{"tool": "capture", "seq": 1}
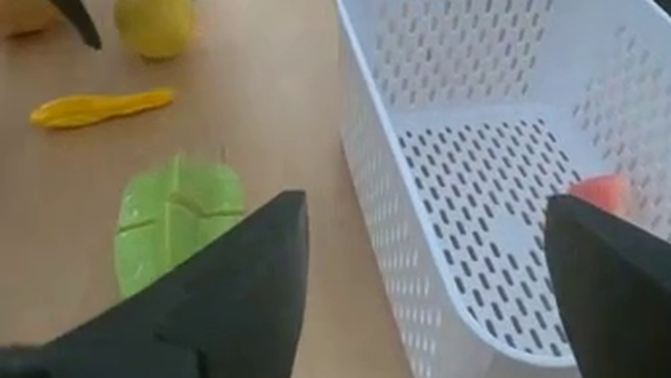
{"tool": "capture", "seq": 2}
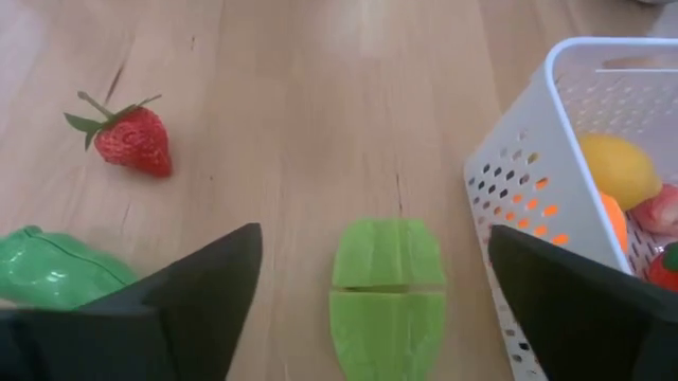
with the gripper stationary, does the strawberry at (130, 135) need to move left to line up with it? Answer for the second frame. no
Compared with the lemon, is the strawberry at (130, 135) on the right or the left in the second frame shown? left
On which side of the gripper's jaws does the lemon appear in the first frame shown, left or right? left
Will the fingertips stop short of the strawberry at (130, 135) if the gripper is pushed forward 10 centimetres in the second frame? no
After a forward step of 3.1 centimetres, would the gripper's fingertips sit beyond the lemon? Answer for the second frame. no
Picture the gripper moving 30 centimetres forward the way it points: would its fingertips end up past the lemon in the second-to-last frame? yes
